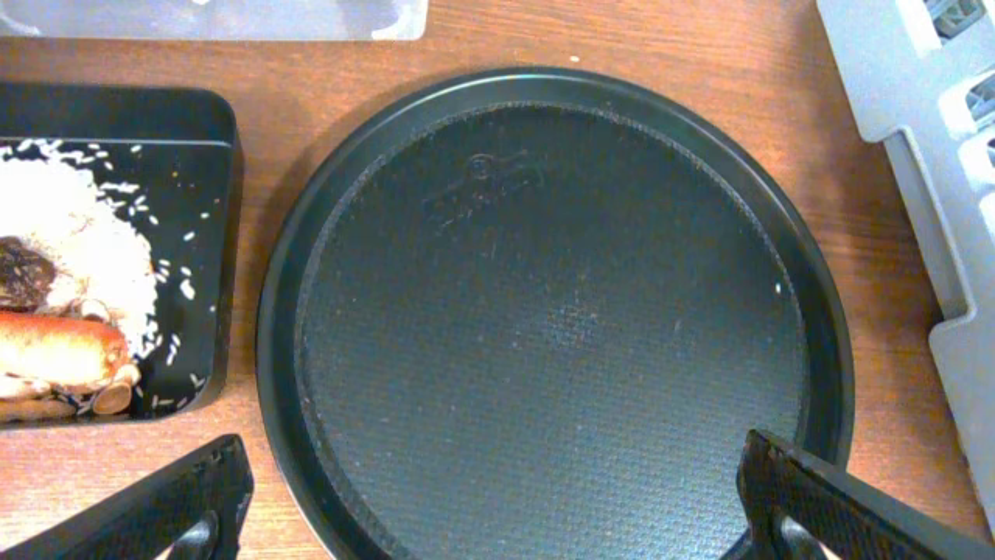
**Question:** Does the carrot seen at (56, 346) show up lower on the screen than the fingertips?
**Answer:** no

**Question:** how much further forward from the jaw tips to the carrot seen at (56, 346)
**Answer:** roughly 13.9 cm

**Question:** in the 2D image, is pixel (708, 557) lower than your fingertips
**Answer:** yes

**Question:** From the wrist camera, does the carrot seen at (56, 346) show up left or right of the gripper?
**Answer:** left

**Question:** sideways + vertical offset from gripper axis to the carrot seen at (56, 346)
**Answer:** 22.1 cm left / 6.7 cm down

